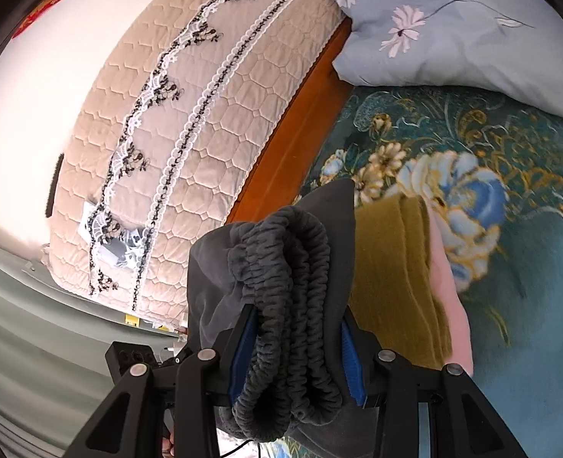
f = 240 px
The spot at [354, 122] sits 45.5cm from the camera.
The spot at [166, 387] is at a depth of 5.9cm.
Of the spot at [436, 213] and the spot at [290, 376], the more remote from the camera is the spot at [436, 213].
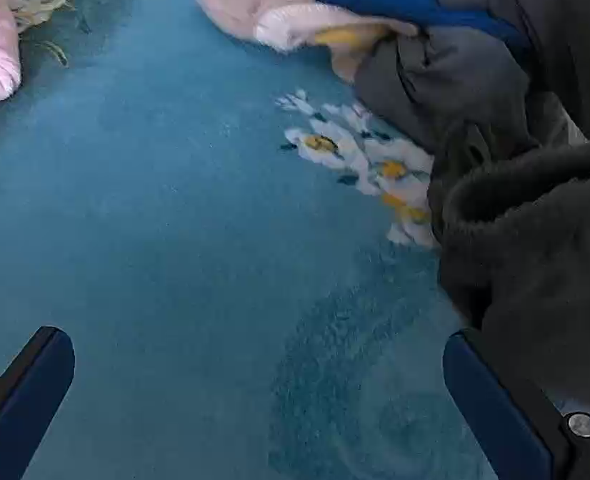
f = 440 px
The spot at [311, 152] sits 33.7cm from the camera.
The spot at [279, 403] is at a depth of 24.1cm.
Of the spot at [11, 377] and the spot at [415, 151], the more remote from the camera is the spot at [415, 151].
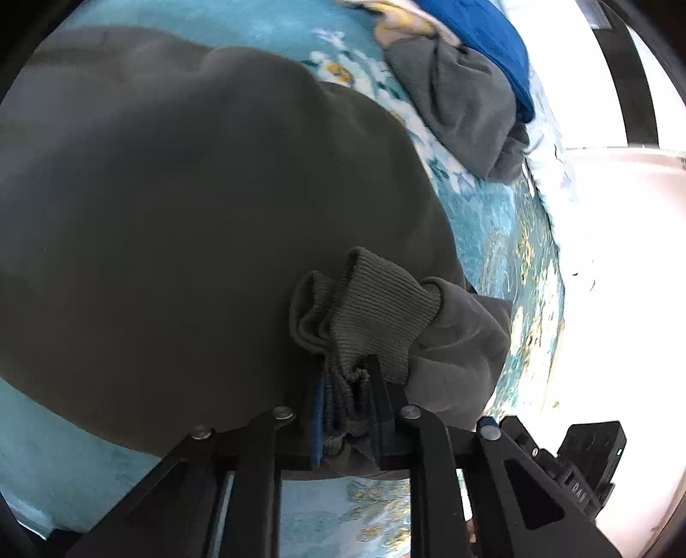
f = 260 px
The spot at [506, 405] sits 40.7cm from the camera.
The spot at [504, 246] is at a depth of 31.8cm.
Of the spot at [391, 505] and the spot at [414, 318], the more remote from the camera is the spot at [391, 505].
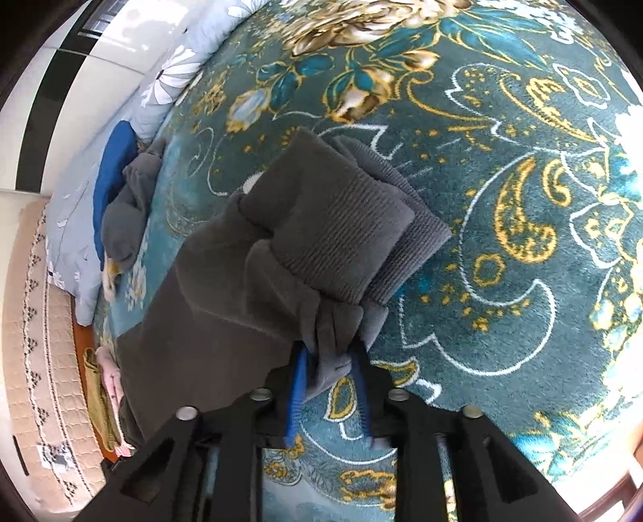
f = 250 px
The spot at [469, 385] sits 10.4cm from the camera.
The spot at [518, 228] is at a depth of 9.4cm.
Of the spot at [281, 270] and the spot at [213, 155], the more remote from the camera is the spot at [213, 155].
